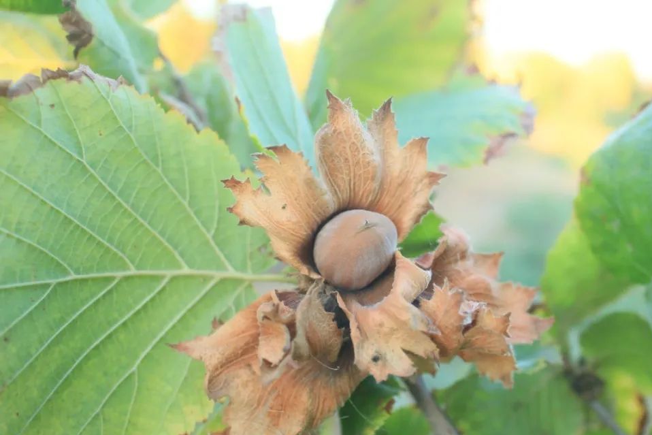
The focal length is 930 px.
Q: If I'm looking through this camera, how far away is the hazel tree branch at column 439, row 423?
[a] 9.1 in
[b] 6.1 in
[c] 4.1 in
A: [a]
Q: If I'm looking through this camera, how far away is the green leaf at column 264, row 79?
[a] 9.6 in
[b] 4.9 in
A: [a]
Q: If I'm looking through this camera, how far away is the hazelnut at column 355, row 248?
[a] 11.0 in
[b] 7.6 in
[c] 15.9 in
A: [b]
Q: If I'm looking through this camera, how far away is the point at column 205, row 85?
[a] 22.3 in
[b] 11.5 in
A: [b]
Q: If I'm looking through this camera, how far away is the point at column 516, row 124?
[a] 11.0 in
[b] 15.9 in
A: [a]
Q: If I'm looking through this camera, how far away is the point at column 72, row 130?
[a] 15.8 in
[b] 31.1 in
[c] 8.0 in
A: [c]
